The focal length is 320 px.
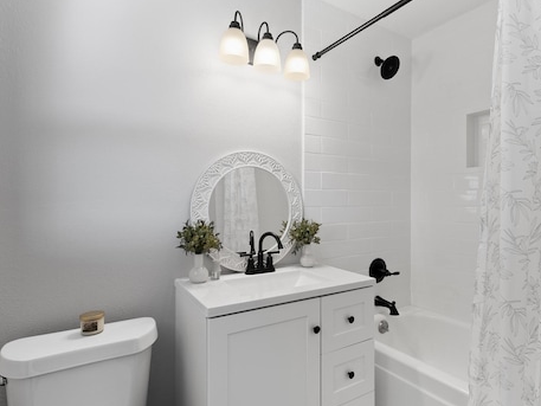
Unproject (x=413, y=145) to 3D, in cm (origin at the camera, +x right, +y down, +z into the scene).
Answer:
(112, -45, 239)

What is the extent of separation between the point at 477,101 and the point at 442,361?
5.70ft

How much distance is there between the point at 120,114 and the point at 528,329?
1.62 m

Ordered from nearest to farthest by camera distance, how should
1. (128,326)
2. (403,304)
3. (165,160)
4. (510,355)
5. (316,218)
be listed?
1. (510,355)
2. (128,326)
3. (165,160)
4. (316,218)
5. (403,304)

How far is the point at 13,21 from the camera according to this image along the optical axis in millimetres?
1310

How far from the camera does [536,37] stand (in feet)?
2.38

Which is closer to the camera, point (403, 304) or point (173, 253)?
point (173, 253)

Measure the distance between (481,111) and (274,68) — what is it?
139 centimetres

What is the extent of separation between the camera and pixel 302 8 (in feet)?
6.28

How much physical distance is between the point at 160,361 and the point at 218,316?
58 cm

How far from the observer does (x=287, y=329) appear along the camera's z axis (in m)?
1.26

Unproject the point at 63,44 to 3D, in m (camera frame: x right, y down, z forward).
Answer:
(-0.81, -0.63, 1.38)

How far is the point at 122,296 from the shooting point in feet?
4.76

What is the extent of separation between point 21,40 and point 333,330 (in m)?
1.67

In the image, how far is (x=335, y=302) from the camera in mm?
1373

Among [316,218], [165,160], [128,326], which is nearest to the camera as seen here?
[128,326]

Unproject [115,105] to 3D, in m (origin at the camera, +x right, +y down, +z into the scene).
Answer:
(-0.66, -0.42, 1.46)

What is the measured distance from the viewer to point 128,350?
3.85 ft

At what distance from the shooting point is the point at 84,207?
4.56 feet

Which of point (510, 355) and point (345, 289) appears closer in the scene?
point (510, 355)

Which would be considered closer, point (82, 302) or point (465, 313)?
point (82, 302)

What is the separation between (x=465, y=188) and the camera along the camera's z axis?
6.69 feet

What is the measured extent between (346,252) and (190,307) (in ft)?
3.62
